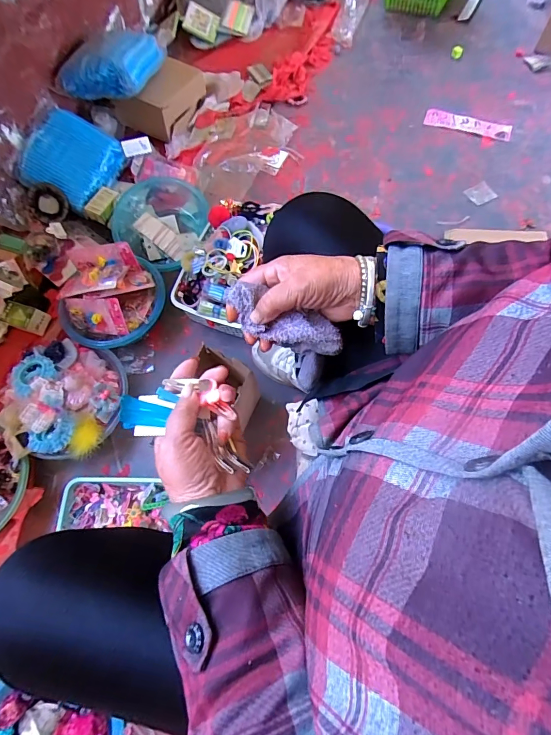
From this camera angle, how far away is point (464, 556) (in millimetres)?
151

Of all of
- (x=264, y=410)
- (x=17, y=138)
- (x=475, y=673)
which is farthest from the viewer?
(x=17, y=138)

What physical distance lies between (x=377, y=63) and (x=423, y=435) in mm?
1419

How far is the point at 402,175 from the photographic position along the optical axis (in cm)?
102.5

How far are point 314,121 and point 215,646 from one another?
127.6cm

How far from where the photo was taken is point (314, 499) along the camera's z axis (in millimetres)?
312

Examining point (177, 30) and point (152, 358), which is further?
point (177, 30)

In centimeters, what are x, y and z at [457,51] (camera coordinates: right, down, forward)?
(55.9, -97.2, 117.7)

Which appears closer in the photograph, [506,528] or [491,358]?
[506,528]

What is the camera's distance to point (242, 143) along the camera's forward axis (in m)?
1.086

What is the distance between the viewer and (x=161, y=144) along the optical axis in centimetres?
109.4

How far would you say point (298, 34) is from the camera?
1.333 m

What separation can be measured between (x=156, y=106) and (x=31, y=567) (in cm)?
110.9

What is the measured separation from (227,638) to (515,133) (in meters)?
1.355

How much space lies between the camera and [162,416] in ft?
1.105

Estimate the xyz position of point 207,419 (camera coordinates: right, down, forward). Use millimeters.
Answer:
(-59, 46, 339)

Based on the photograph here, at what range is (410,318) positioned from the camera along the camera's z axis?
1.112ft

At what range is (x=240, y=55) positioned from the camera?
127.5cm

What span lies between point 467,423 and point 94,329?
0.796m

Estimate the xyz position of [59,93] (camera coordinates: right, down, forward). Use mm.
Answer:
(-583, -740, 1044)

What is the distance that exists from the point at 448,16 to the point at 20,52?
4.242 ft

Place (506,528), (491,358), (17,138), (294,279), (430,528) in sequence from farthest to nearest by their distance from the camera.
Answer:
(17,138), (294,279), (491,358), (430,528), (506,528)

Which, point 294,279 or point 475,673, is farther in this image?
point 294,279
